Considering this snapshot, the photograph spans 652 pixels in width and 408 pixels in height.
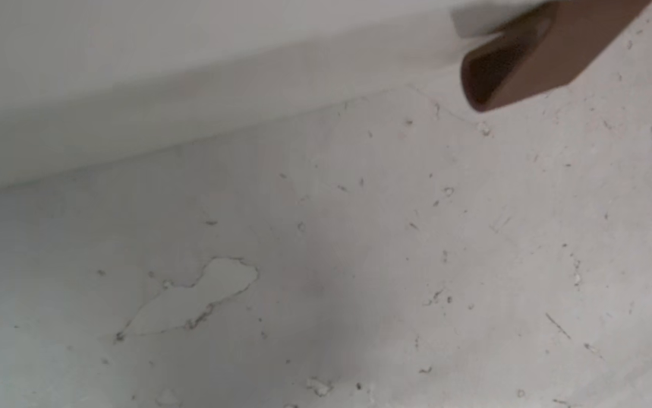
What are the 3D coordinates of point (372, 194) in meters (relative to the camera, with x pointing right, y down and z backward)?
(0.012, -0.002, -0.137)

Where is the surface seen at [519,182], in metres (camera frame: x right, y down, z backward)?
(0.055, -0.005, -0.145)

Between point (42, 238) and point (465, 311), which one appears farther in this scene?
point (465, 311)

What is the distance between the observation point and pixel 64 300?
123 mm

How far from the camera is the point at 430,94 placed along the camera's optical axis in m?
0.140

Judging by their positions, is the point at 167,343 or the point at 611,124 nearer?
the point at 167,343

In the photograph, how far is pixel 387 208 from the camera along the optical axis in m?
0.138

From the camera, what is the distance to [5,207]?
4.76 inches

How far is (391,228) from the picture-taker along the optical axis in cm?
13.8

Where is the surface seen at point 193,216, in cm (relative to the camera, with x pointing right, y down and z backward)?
(-3.3, 0.4, -12.9)

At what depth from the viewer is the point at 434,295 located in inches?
5.55

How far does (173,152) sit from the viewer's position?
0.419 feet

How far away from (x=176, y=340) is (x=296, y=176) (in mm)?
49

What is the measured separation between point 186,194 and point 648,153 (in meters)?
0.134

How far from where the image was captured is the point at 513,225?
145 mm

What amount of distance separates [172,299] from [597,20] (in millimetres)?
105

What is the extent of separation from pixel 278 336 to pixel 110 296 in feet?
0.138

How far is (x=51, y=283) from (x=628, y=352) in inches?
6.55

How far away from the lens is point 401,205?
0.455ft

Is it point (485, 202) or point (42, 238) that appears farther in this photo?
point (485, 202)

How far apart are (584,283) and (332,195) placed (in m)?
0.082
